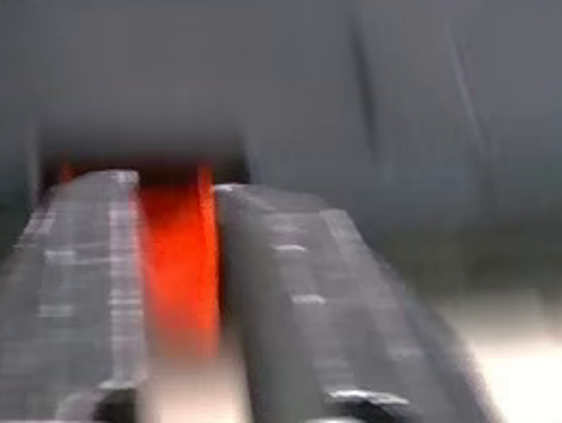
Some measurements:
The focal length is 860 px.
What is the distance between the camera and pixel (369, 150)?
about 157 millimetres
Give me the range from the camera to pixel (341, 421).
about 67 millimetres
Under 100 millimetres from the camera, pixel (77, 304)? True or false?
true
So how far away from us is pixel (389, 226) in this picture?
about 151 millimetres
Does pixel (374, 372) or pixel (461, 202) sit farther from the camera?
pixel (461, 202)
